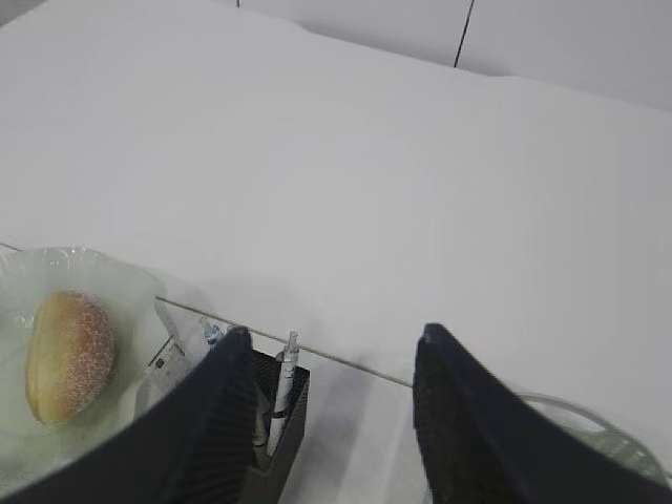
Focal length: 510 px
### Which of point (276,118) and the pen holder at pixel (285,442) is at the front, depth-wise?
the pen holder at pixel (285,442)

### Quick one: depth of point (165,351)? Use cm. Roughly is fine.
about 32 cm

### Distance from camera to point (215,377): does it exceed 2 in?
yes

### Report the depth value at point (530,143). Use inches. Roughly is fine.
about 29 in

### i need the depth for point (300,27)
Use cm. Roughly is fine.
about 90 cm

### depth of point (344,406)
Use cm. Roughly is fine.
about 45 cm

